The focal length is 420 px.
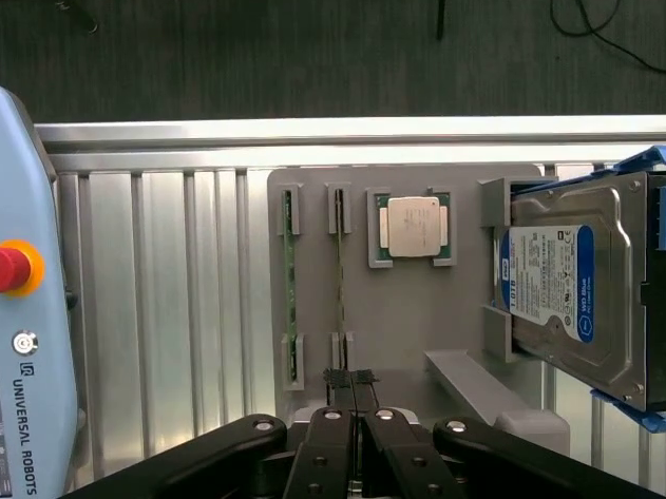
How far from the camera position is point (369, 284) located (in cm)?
31.2

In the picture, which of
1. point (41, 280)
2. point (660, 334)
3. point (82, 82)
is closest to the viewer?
point (660, 334)

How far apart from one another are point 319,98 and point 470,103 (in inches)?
16.86

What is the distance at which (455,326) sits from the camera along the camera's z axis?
31.7cm

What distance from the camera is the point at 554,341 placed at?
0.763 ft

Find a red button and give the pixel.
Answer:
(12, 267)

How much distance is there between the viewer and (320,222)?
310 mm

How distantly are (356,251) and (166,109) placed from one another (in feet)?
3.374

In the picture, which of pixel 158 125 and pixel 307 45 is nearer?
pixel 158 125

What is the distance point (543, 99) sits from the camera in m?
1.189

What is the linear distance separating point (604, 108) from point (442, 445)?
1418 mm

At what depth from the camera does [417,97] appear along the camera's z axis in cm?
117.2

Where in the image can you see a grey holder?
(418, 323)

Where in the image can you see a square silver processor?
(410, 226)

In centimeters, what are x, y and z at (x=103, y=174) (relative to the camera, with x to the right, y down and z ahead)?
(-17.3, -5.7, 31.2)

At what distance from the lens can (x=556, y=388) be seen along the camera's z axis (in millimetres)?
329

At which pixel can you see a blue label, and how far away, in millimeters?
[560, 285], 224 millimeters

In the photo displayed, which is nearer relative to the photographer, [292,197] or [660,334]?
[660,334]

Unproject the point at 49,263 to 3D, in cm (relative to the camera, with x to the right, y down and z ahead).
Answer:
(-18.7, 0.9, 27.1)

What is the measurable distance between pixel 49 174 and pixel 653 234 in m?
0.345

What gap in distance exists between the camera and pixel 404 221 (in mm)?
299
